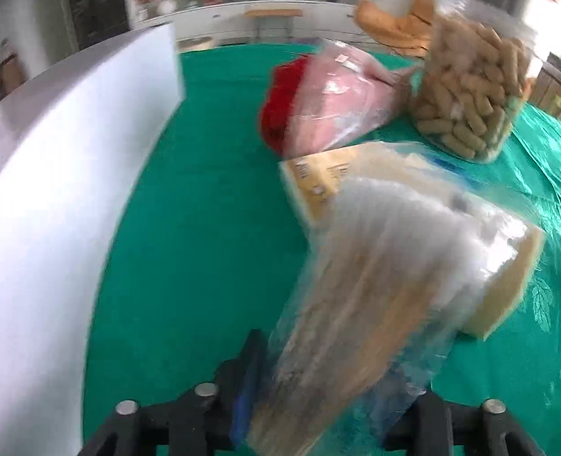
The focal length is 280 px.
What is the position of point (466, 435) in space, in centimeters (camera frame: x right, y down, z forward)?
(5.4, 6.0, 4.9)

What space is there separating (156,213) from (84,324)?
9.0cm

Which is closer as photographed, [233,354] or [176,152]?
[233,354]

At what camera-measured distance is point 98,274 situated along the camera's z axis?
0.143 metres

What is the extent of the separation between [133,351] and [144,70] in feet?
0.689

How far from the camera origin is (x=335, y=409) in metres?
0.072

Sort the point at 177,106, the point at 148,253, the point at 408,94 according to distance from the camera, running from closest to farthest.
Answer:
the point at 148,253 → the point at 408,94 → the point at 177,106

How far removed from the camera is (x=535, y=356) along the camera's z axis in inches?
4.32

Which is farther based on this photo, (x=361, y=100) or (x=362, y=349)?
(x=361, y=100)

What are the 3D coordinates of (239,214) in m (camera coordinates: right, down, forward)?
(-0.027, -0.009, 0.178)

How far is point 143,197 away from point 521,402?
29.9 centimetres

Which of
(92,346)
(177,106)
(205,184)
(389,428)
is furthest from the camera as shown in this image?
(177,106)

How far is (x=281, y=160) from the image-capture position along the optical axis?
210mm

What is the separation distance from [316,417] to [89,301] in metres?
0.139

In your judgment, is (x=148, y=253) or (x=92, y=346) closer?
(x=92, y=346)

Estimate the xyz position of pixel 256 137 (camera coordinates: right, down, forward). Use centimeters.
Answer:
(-2.2, -7.9, 22.9)

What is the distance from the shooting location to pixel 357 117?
190mm

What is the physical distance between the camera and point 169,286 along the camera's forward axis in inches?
5.79

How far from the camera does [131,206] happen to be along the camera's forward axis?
186 millimetres

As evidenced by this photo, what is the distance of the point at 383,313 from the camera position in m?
0.069

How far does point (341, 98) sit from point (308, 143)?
0.038 metres

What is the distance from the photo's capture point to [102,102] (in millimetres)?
139
